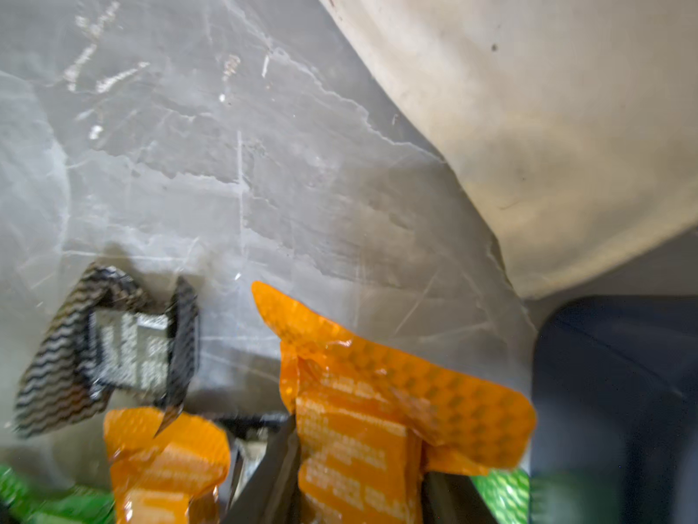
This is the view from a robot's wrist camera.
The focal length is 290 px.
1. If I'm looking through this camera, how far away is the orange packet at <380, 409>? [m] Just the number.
0.064
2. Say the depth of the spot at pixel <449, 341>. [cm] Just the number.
12.0
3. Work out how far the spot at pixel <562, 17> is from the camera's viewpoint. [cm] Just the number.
9.8
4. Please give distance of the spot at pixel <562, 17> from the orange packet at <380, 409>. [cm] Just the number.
12.9
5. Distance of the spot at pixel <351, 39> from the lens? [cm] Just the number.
11.1
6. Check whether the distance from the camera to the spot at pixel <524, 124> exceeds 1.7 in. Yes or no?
Yes.
